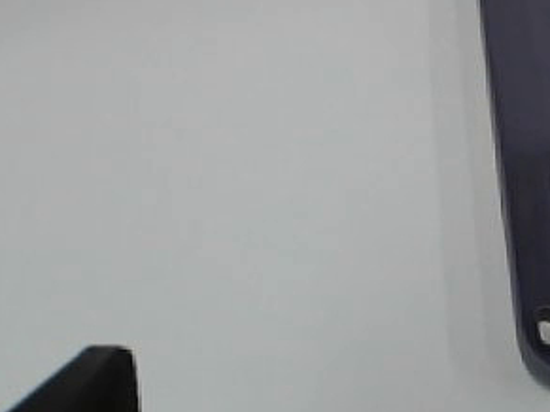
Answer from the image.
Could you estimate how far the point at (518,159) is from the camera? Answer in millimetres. 446 mm
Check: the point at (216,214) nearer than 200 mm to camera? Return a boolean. false
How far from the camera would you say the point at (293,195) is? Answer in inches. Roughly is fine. 18 in
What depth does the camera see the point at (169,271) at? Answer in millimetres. 441 mm
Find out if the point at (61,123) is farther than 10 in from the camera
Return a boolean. true
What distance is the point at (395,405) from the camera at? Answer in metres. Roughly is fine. 0.38 m
